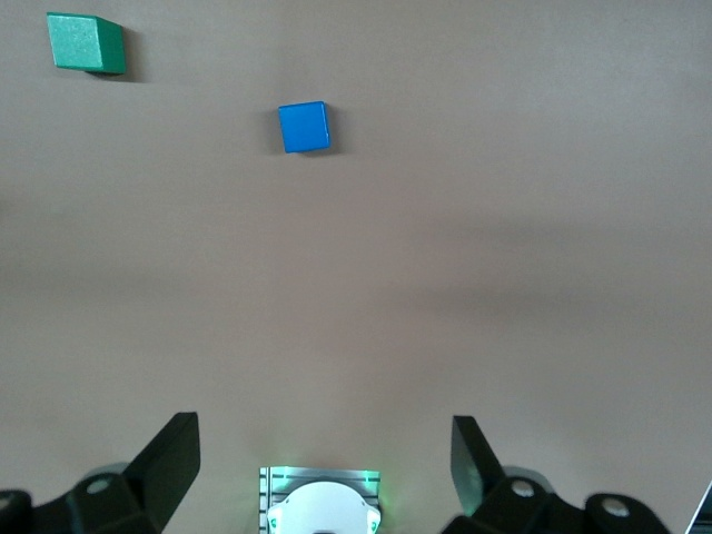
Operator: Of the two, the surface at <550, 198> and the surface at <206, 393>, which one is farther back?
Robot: Of the surface at <550, 198> and the surface at <206, 393>, the one with the larger depth is the surface at <206, 393>.
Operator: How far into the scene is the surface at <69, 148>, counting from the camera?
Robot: The surface at <69, 148> sits 509 mm from the camera.
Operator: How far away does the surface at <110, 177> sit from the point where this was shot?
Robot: In camera coordinates, the surface at <110, 177> has a depth of 523 mm.
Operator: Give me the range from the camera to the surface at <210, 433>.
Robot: The camera is separated from the surface at <210, 433> by 665 mm.
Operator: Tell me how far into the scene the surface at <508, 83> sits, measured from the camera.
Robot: The camera sees the surface at <508, 83> at a depth of 504 mm.
